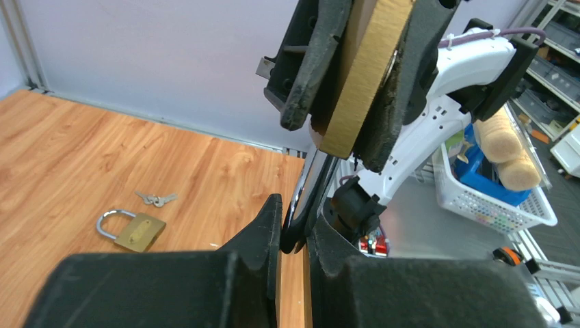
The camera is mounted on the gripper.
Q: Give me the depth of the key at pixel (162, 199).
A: about 55.4 cm
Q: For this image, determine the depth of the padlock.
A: about 47.6 cm
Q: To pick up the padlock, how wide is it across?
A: about 5.7 cm
